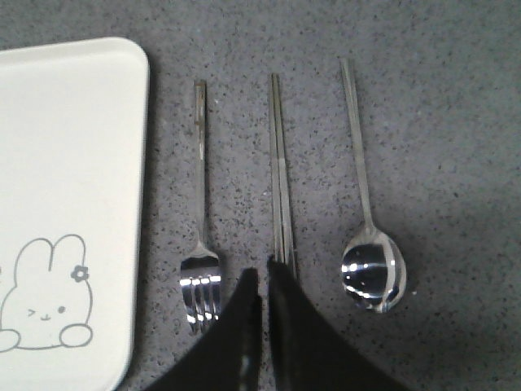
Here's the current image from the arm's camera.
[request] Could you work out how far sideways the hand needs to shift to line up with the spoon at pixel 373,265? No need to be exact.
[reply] Right by 6 centimeters
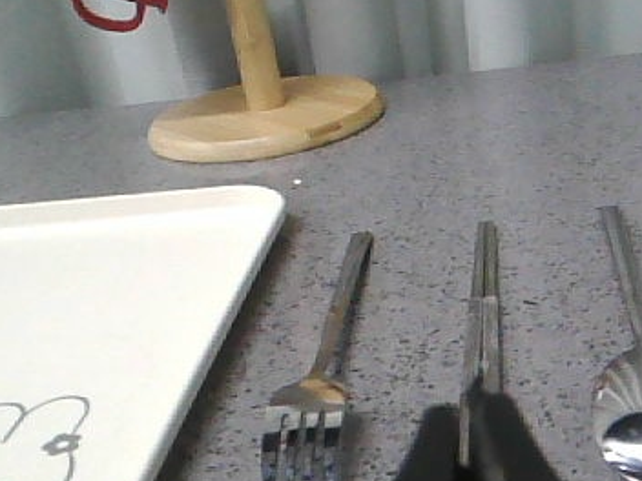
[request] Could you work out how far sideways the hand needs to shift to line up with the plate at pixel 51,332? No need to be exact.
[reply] Left by 16 centimeters
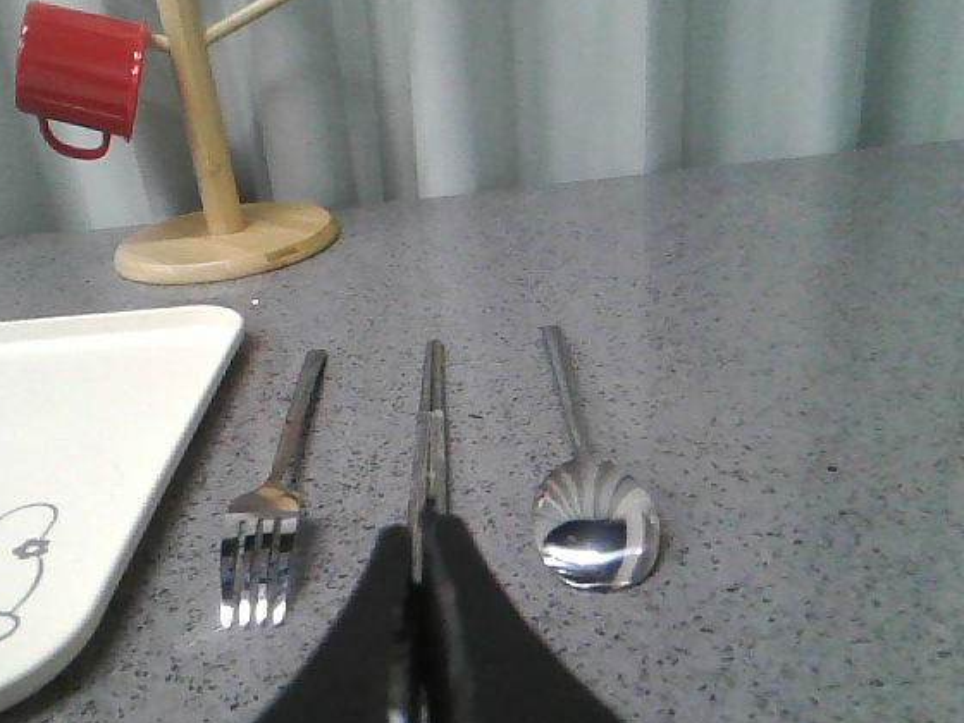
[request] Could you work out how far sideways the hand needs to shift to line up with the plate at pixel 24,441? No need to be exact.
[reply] Left by 16 centimeters
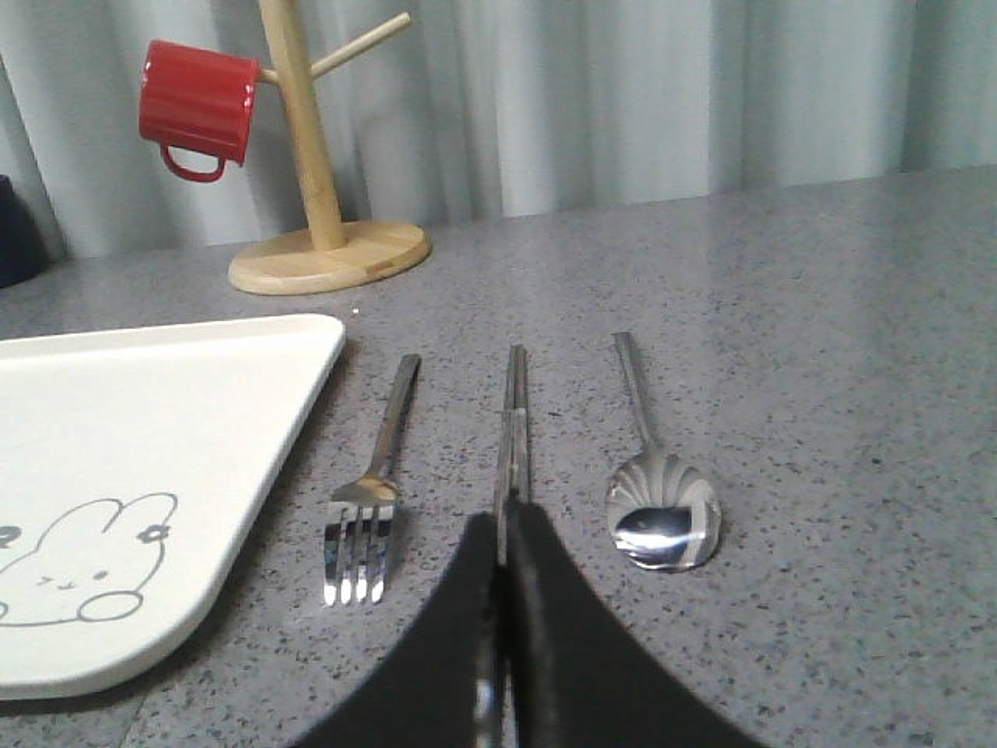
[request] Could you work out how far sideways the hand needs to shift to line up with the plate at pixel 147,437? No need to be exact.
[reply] Left by 16 centimeters
